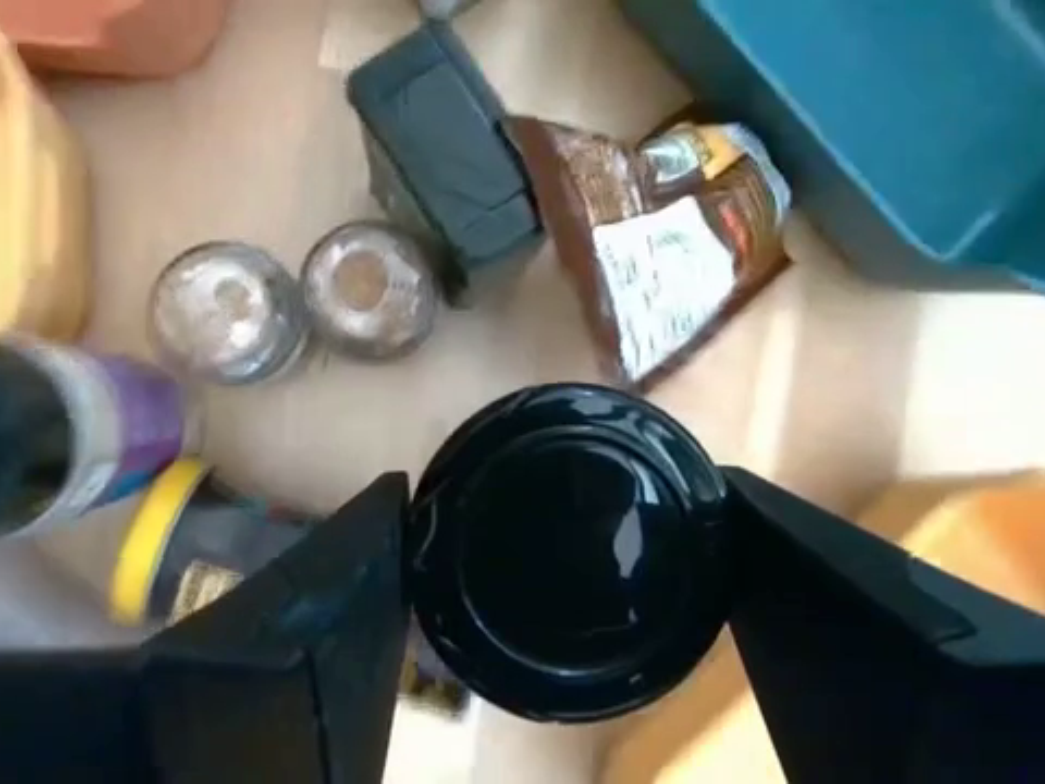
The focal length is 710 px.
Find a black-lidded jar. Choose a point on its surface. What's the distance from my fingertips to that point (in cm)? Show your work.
Where the fingertips would meet: pixel (550, 515), depth ~ 10.9 cm
Black-lidded jar: pixel (567, 543), depth ~ 9.1 cm
Ahead = object depth - fingertip depth = 9.1 - 10.9 = -1.8 cm
Right of the fingertips ~ 0.0 cm
Down from the fingertips ~ 0.1 cm
Straight-line distance = sqrt(ahead**2 + right**2 + down**2) = sqrt((-1.8)**2 + 0.0**2 + 0.1**2) = 1.8 cm
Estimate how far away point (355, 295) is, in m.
0.191
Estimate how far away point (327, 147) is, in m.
0.248
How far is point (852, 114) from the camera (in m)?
0.265
